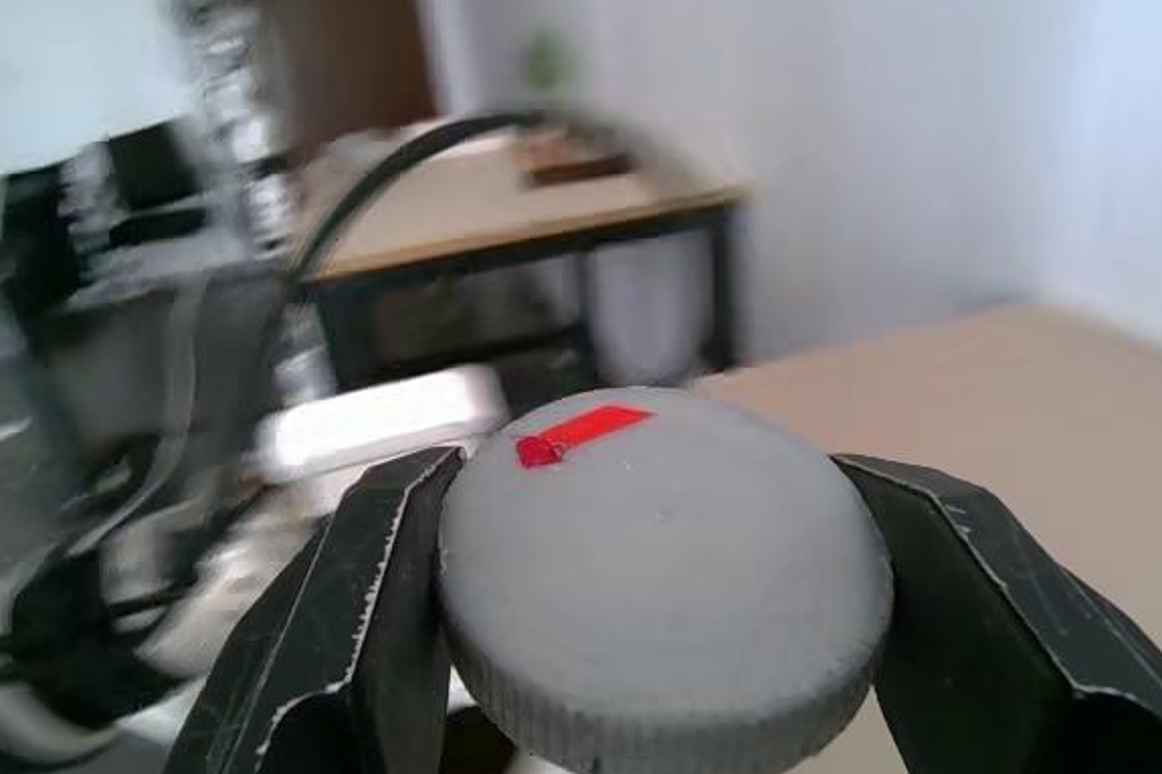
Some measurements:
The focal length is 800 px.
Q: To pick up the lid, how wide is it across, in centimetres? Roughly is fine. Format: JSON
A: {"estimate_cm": 5}
